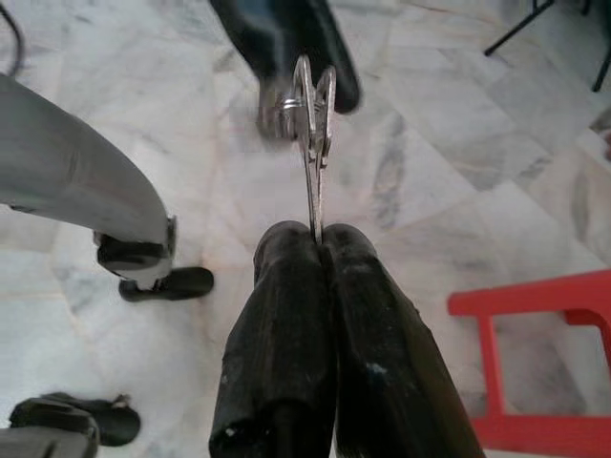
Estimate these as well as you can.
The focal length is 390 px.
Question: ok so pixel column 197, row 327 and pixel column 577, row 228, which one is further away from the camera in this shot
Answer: Pixel column 577, row 228

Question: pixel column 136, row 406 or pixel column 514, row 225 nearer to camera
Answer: Pixel column 136, row 406

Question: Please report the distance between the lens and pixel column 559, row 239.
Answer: 105.9 cm

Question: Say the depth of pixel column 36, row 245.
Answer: 81.7 cm

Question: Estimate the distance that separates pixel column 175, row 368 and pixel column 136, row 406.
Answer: 9.6 cm

